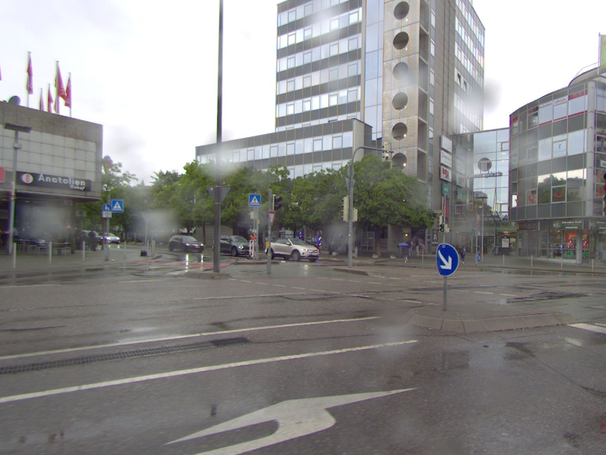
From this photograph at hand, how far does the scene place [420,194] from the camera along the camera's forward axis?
43103 millimetres

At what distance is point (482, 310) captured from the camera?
705 centimetres

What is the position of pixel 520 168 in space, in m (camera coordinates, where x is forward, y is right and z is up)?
(43.07, 23.56, 6.07)

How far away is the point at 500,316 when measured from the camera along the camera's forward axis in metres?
6.90

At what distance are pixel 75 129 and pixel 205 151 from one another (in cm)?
4493

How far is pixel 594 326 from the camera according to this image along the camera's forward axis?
275 inches

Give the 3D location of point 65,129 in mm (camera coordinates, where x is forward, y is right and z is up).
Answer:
(25425, -14271, 5673)

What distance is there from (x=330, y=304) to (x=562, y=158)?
129 feet

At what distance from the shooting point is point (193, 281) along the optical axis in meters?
12.2

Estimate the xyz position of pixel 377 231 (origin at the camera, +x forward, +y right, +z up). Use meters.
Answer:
(45.33, 8.42, -0.37)

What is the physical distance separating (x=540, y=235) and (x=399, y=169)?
24033 millimetres

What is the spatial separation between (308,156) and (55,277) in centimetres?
4700

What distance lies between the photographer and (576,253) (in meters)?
38.3

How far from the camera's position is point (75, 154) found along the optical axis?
2587 cm

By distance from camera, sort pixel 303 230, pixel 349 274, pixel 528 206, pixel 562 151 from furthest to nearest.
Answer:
pixel 303 230 → pixel 528 206 → pixel 562 151 → pixel 349 274

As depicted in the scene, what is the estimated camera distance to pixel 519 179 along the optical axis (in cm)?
5307

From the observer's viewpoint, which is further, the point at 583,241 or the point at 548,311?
the point at 583,241

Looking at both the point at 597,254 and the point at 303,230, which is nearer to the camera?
the point at 597,254

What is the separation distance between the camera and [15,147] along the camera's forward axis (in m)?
23.4

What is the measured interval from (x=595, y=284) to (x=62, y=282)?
16.9m

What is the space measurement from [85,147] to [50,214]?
1491 centimetres

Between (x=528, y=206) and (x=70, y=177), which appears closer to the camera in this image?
(x=70, y=177)

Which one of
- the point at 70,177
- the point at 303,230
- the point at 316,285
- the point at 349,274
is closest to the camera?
the point at 316,285
